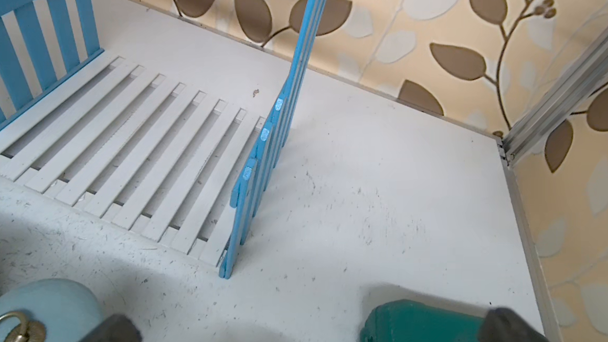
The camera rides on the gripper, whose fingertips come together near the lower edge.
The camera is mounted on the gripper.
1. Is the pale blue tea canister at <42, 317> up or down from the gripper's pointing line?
down
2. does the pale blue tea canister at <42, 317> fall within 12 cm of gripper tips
nope
